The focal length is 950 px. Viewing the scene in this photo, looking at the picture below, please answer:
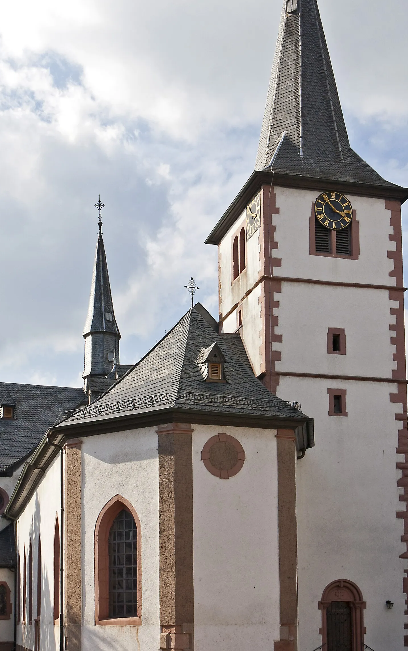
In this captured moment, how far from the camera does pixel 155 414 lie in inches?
868

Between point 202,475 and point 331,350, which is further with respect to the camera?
point 331,350

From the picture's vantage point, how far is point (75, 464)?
23.6 metres

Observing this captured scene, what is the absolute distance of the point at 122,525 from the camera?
22653 mm

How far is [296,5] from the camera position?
32.8 metres

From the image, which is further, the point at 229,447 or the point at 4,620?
the point at 4,620

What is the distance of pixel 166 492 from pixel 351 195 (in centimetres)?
1186

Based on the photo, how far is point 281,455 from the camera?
901 inches

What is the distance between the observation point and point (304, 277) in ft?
91.0

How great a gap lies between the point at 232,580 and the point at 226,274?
505 inches

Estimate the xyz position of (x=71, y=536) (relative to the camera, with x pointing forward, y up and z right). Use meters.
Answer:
(23.25, -5.10, -3.20)

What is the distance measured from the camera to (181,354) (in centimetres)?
2439

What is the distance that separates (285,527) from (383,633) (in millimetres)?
5954

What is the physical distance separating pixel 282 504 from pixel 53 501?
8.03 metres

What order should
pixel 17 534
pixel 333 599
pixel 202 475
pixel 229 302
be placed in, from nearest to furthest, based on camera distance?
pixel 202 475
pixel 333 599
pixel 229 302
pixel 17 534

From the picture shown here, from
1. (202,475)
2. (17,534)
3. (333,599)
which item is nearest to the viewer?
(202,475)

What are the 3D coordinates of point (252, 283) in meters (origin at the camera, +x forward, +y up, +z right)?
(28.72, 1.28, 1.47)

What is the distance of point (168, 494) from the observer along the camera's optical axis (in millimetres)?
21573

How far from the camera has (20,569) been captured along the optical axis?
39.6m

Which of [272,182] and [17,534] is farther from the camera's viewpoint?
[17,534]

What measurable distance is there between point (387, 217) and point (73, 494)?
42.3 feet

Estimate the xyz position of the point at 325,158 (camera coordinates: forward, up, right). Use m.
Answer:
(29.57, 5.24, 3.83)

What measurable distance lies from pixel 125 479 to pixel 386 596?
28.7ft
